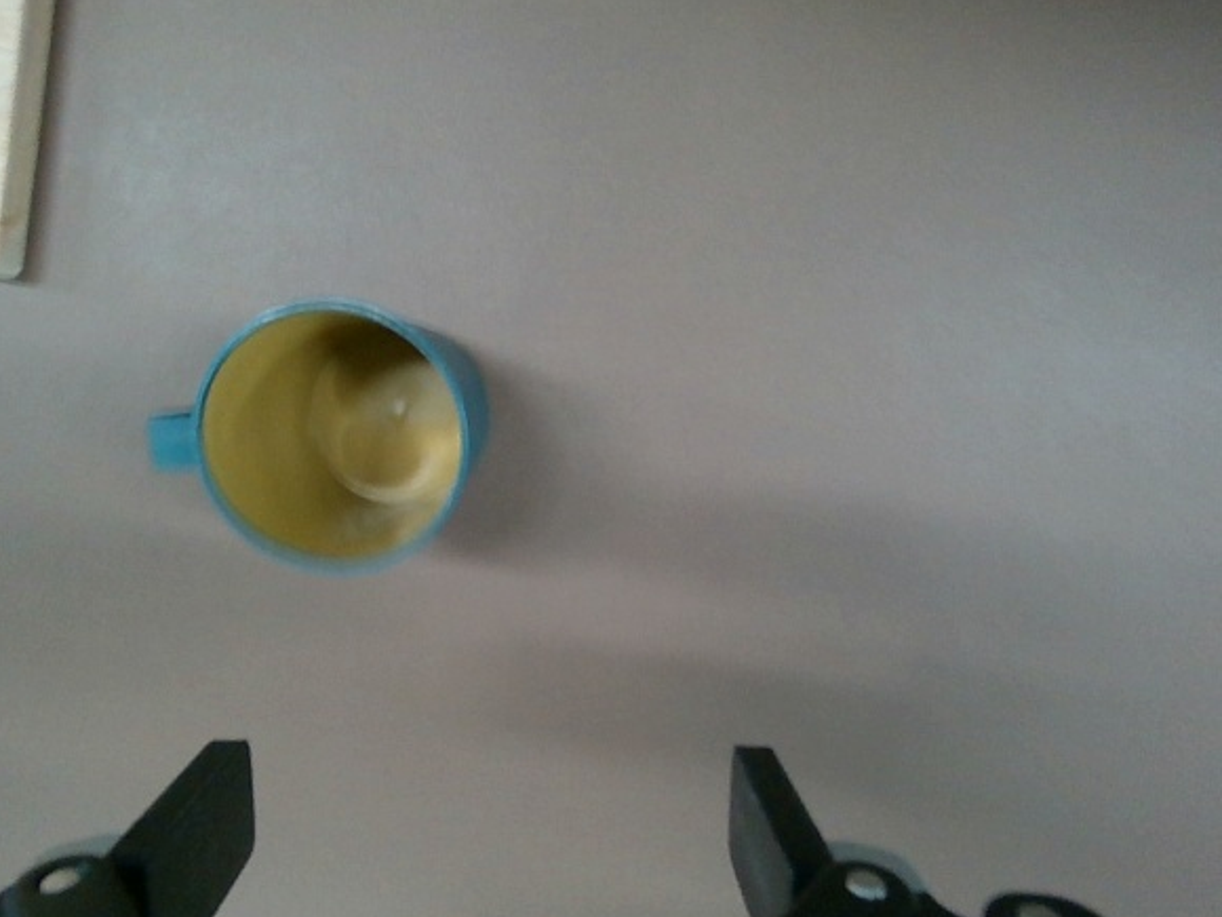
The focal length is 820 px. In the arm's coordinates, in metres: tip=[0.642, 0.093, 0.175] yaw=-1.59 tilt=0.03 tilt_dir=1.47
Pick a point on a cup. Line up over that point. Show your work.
Cup: pixel (333, 426)
Where the gripper would land: (536, 561)
Offset right in the picture ≈ -0.083 m
Offset up in the picture ≈ 0.057 m
Picture right, in the arm's axes = (cos(yaw), sin(yaw)) = (cos(-1.59), sin(-1.59)) = (-0.019, -1.000)
Picture up, in the arm's axes = (-sin(yaw), cos(yaw)) = (1.000, -0.019)
Move = offset right × picture right + offset up × picture up = -0.083 × (-0.019, -1.000) + 0.057 × (1.000, -0.019) = (0.059, 0.082) m
Goal = tip + move = (0.642, 0.093) + (0.059, 0.082) = (0.701, 0.175) m
Distance to move = √(0.059² + 0.082²) = 0.101 m
Lined up already (within 0.02 m)? 0.101 ≥ 0.02, so no
